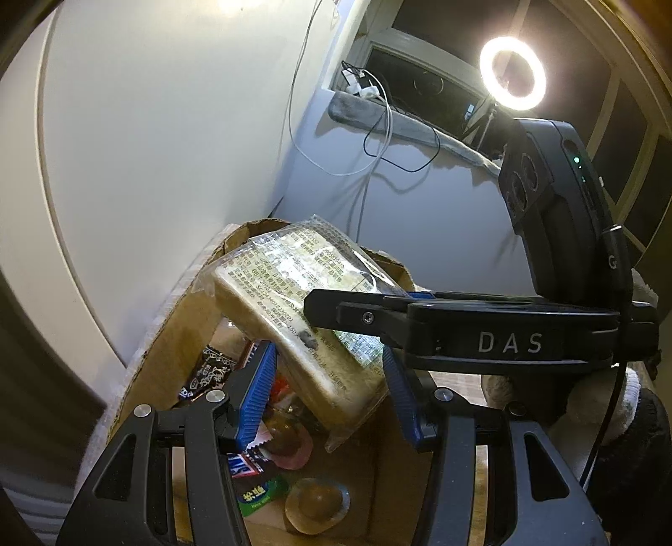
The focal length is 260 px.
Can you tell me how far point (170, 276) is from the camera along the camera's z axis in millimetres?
221

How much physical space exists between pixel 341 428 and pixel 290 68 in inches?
17.46

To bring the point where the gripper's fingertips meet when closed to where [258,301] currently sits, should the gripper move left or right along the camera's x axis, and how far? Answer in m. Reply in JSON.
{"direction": "left", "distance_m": 0.035}

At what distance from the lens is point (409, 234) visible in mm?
726

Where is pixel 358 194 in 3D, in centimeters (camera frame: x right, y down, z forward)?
(7.3, -23.0, 67.4)

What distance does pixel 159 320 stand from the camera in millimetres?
202

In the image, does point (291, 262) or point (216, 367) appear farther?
point (216, 367)

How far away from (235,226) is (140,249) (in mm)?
197

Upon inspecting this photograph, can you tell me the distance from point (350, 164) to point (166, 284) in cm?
54.9

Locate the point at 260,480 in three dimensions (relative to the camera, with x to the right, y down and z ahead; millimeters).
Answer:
(-44, 125, 120)

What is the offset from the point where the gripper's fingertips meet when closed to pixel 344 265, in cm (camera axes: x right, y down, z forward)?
(0.8, -4.3, 2.3)

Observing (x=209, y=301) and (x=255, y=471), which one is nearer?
(x=255, y=471)

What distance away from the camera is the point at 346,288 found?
5.71 inches

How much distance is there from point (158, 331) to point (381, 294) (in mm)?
125

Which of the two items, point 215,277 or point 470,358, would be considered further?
point 215,277

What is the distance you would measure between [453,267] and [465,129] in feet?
3.002

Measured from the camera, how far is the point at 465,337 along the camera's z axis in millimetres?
64

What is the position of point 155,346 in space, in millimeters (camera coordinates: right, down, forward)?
(-100, 38, 119)

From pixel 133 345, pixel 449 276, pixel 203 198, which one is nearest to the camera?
pixel 133 345

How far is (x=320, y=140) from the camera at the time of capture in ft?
1.947

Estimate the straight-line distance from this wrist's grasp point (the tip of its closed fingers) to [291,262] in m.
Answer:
0.050

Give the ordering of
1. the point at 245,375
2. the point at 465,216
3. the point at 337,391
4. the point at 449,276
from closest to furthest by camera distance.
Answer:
1. the point at 245,375
2. the point at 337,391
3. the point at 465,216
4. the point at 449,276

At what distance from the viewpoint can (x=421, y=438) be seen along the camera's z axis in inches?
2.41

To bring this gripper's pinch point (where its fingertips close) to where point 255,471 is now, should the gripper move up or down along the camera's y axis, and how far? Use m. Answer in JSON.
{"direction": "down", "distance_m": 0.082}

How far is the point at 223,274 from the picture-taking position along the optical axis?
123mm

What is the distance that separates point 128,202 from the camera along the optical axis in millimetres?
126

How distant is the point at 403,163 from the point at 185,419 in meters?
0.680
